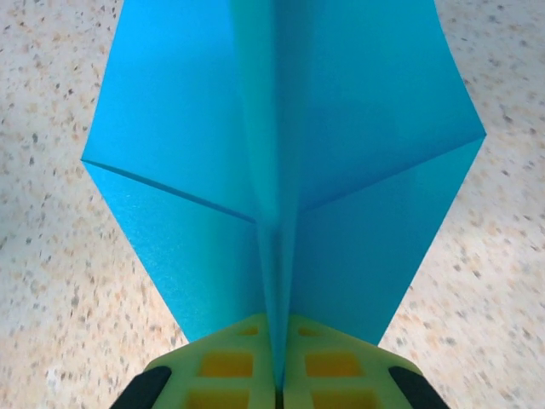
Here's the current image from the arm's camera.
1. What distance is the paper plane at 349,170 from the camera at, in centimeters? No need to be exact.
9 centimeters
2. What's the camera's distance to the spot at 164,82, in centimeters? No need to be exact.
9 centimeters
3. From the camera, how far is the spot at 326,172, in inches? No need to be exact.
3 inches
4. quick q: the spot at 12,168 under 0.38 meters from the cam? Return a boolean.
true
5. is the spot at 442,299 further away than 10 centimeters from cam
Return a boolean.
true
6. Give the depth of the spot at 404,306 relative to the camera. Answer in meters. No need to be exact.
0.15 meters
